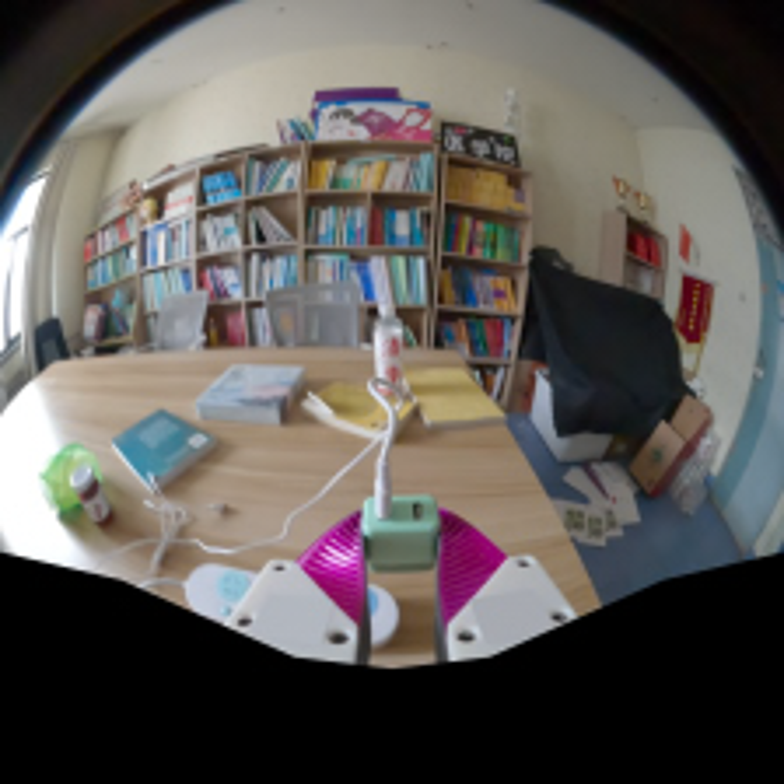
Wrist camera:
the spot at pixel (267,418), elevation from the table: 1.6 centimeters
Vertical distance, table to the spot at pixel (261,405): 4.2 centimeters
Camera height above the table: 33.3 centimeters
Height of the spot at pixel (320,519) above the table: 0.0 centimeters
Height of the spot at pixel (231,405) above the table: 4.0 centimeters
